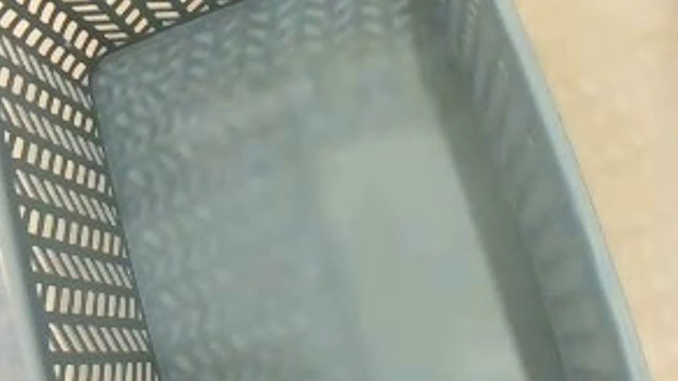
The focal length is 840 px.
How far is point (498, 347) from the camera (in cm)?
39.6
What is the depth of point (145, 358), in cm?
42.6
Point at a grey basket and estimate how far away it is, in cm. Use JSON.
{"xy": [42, 207], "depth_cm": 37.3}
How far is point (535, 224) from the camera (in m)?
0.362
